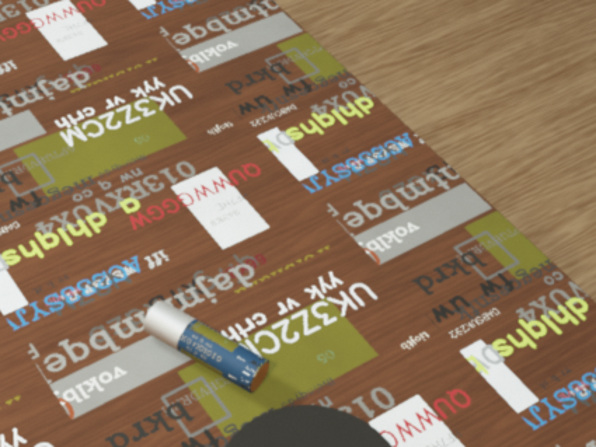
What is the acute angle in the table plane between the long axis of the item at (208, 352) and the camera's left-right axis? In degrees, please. 32
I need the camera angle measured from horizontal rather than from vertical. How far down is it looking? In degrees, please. 47
